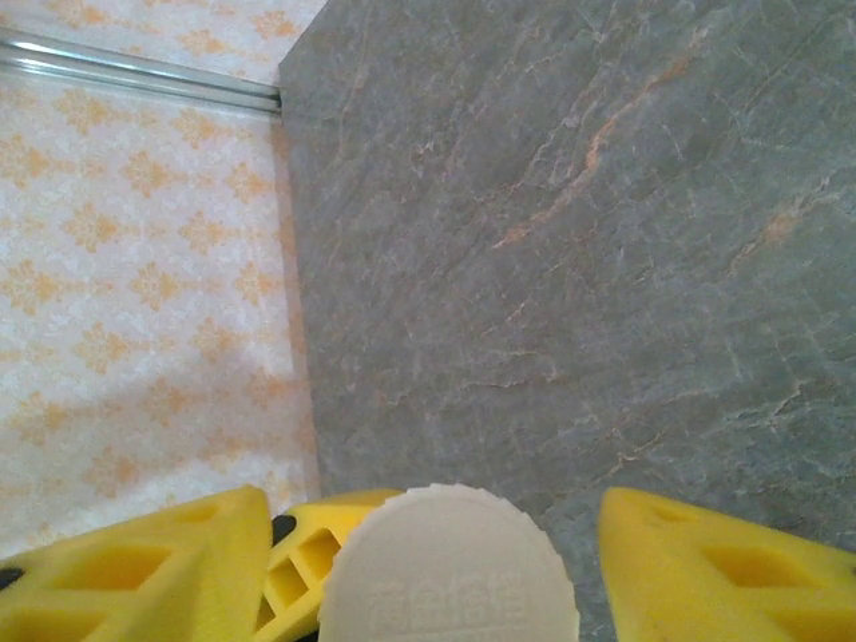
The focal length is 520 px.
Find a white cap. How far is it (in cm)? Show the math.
Pixel: (444, 565)
Edges: (335, 563), (562, 563)
Span in the image = 562 - 335 = 227 px
True span ≈ 3.8 cm
Distance = focal length * true span / span in the image = 520 * 3.8 / 227 = 8.7 cm
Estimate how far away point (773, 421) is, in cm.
24.3
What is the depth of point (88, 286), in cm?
60.3
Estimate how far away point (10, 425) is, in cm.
54.7
